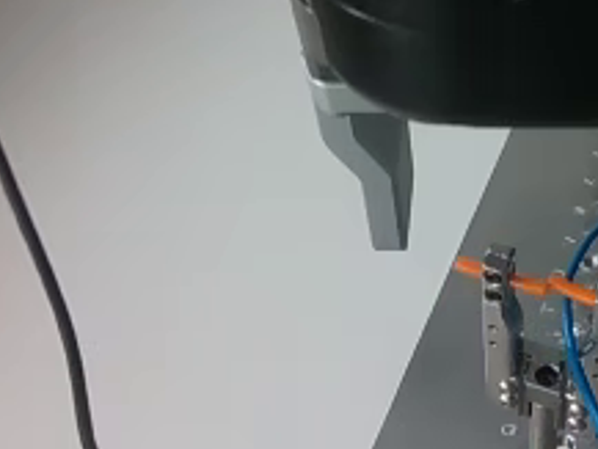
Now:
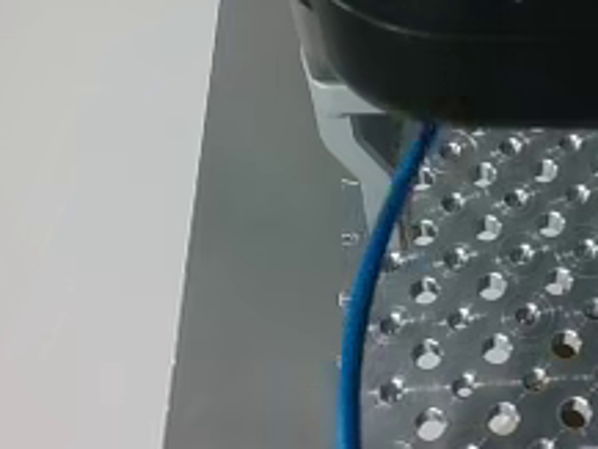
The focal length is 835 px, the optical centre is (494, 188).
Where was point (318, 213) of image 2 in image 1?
[545, 251]
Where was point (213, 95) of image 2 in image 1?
[500, 161]
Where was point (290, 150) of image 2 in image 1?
[539, 208]
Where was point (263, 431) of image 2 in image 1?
[474, 367]
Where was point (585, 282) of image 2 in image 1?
out of view
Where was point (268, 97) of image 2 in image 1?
[534, 172]
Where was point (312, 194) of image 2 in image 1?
[545, 239]
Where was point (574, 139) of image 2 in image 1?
out of view
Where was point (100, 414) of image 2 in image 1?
[380, 327]
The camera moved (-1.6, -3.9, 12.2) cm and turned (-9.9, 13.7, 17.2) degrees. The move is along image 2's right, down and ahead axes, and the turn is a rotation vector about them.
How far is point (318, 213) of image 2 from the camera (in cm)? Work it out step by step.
Same point in image 1: (545, 251)
Lens distortion: small
Without the rotation = (545, 251) rotated by (9.9, -13.7, -17.2) degrees = (341, 120)
Parallax in y = 120 - 213 = -93 px
Pixels from centre = 120 - 188 = -68 px
Depth = (focal length * move down - pixels from centre * move ahead) / parallax = (835 * (-3.9) - (-68) * 12.2) / (-93) = (-3256.5 - (-829.6)) / (-93) = -2426.9 / (-93) = 26.1 cm
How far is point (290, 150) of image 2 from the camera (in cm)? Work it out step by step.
Same point in image 1: (539, 208)
Lens distortion: small
Without the rotation = (539, 208) rotated by (9.9, -13.7, -17.2) degrees = (321, 79)
Parallax in y = 79 - 150 = -71 px
Pixels from centre = 79 - 188 = -109 px
Depth = (focal length * move down - pixels from centre * move ahead) / parallax = (835 * (-3.9) - (-109) * 12.2) / (-71) = (-3256.5 - (-1329.8)) / (-71) = -1926.7 / (-71) = 27.1 cm
